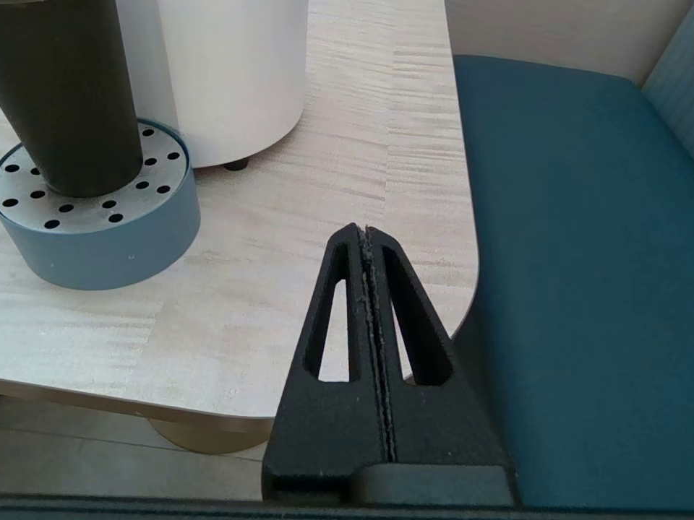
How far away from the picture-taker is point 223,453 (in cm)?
94.7

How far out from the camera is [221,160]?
354mm

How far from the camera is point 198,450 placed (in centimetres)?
94.6

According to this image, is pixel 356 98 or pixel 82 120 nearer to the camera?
pixel 82 120

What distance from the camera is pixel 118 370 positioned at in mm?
247

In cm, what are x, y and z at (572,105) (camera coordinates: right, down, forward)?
(46.3, -31.9, 98.1)

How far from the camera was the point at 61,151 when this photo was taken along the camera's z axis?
24.3 cm

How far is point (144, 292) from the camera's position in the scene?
285mm

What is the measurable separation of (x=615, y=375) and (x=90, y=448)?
3.126 ft

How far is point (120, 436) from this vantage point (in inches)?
37.09

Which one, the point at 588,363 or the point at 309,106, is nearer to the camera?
the point at 309,106

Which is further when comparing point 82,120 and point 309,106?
point 309,106

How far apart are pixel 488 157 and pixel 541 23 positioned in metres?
0.543

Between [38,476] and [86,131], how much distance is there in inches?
36.90

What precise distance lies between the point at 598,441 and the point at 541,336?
130 millimetres

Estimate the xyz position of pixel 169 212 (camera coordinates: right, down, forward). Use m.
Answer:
(-0.110, -0.029, 0.280)

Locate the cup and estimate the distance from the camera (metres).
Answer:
(45, 94), 0.216 metres

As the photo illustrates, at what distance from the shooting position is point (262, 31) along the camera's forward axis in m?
0.307
